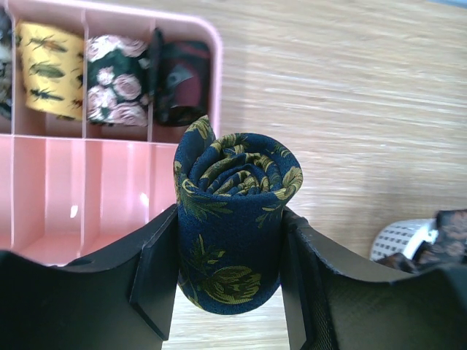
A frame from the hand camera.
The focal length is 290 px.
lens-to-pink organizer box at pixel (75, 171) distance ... 32 centimeters
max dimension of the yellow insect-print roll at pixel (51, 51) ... 7 centimeters
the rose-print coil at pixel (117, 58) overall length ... 7 centimeters
